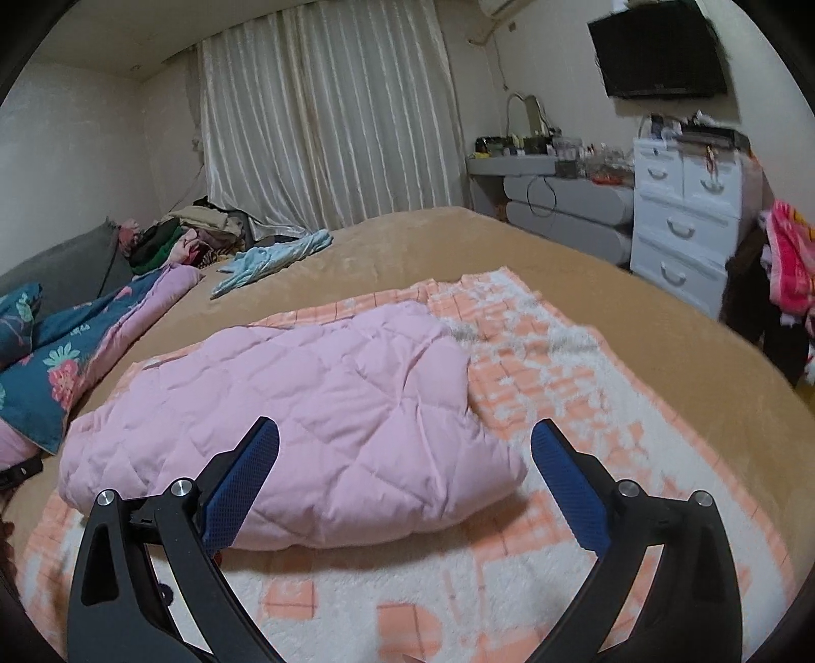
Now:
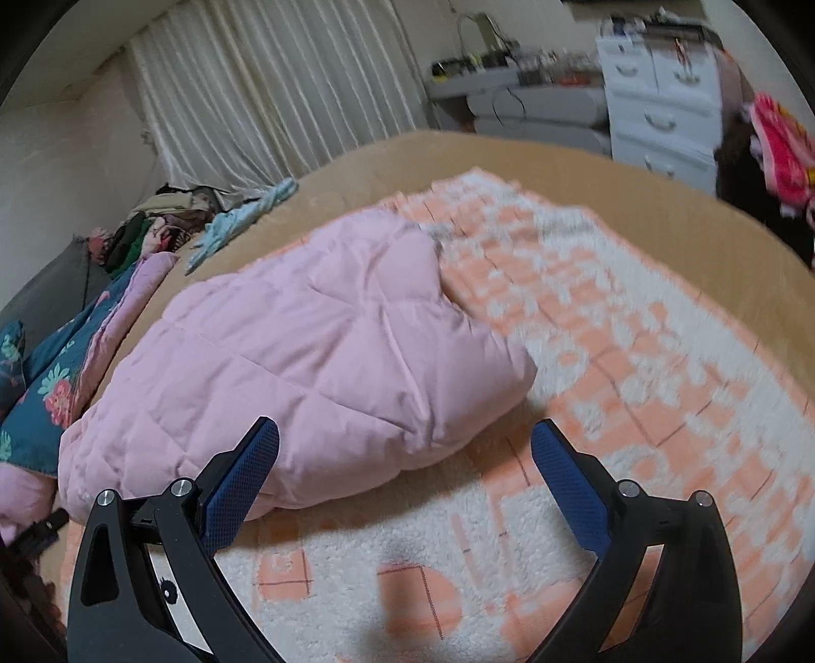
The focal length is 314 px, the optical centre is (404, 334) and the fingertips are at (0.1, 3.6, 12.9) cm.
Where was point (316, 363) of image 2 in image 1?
[360, 441]
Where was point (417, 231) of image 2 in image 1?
[450, 337]
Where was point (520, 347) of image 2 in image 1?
[518, 454]
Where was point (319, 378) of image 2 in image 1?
[361, 452]
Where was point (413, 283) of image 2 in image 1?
[447, 395]
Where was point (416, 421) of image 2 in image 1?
[435, 498]
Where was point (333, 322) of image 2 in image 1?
[376, 409]
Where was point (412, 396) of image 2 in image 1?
[434, 480]
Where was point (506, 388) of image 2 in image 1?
[502, 483]
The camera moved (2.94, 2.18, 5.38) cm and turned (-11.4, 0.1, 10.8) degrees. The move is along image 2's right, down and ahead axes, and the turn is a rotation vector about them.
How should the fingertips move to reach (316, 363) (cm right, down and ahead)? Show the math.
Same point in image 1: (360, 441)
Lens distortion: small
With the camera's turn undone = (360, 441) rotated by (11.4, -0.1, -10.8) degrees = (376, 381)
Disparity in x = 376 − 316 = 60 px
Pixels from centre = 376 − 404 = -28 px
Depth = (focal length × move right − pixels from centre × move ahead) / disparity = (314 × 2.94 − (-28) × 5.38) / 60 = (923.16 − (-150.64)) / 60 = 1073.8 / 60 = 17.9 cm
Right of the camera ≈ -5.2 cm
Down from the camera ≈ 1.7 cm
Offset = (right, down, depth) − fingertips = (-5.2, 1.7, 17.9) − (0.1, 3.6, 12.9) = (-5.3, -1.9, 5.0) cm
Would the fingertips close on that exact spot? no
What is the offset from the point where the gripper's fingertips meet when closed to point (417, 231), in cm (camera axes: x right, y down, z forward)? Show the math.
Same point in image 1: (450, 337)
Lens distortion: too large to triangulate
Estimated depth ≈ 24.9 cm
Right of the camera ≈ 1.0 cm
Down from the camera ≈ -8.5 cm
Offset = (right, down, depth) − fingertips = (1.0, -8.5, 24.9) − (0.1, 3.6, 12.9) = (0.9, -12.1, 12.0) cm
Would the fingertips close on that exact spot? no
